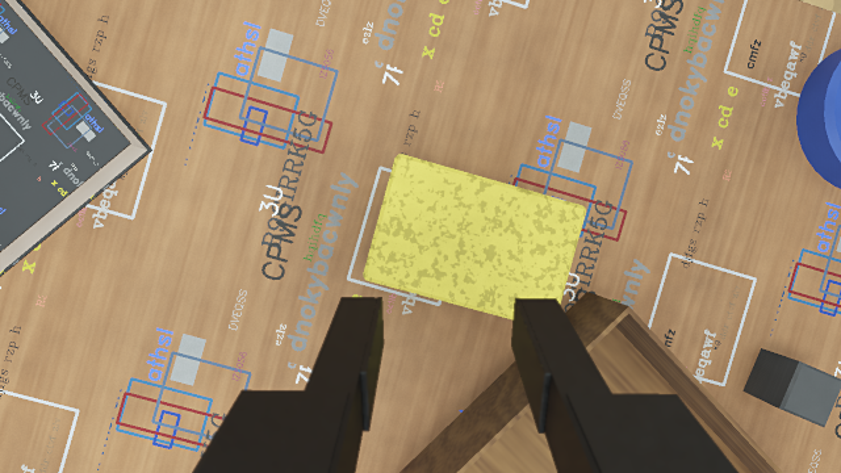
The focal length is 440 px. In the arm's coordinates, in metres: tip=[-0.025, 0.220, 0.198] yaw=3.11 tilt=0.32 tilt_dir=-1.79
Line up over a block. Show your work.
Block: at (793, 386)
Spot straight below the gripper: (425, 277)
Error right in the image ≈ 0.197 m
Error up in the image ≈ -0.059 m
Image right, in the arm's axes = (cos(yaw), sin(yaw)) = (cos(3.11), sin(3.11)) = (-1.000, 0.032)
Image up, in the arm's axes = (-sin(yaw), cos(yaw)) = (-0.032, -1.000)
Move = error right * image right + error up * image up = 0.197 * (-1.000, 0.032) + (-0.059) * (-0.032, -1.000) = (-0.195, 0.065) m
Target = tip + move = (-0.025, 0.220) + (-0.195, 0.065) = (-0.220, 0.285) m
Distance to move = sqrt((-0.195)^2 + 0.065^2) = 0.206 m
Already lined up (within 0.02 m)? 0.206 >= 0.02, so no
